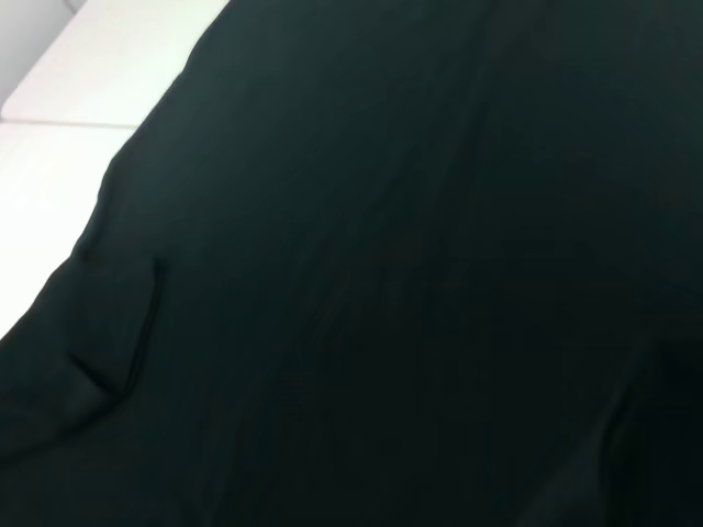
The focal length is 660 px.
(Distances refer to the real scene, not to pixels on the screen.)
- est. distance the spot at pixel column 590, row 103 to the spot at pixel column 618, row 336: 5.6 in
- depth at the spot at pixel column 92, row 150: 22.7 in
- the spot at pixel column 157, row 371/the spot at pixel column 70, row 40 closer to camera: the spot at pixel column 157, row 371
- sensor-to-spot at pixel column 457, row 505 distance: 10.8 in
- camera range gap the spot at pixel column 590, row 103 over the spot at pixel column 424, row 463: 2.9 in
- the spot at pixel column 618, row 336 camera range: 11.3 in
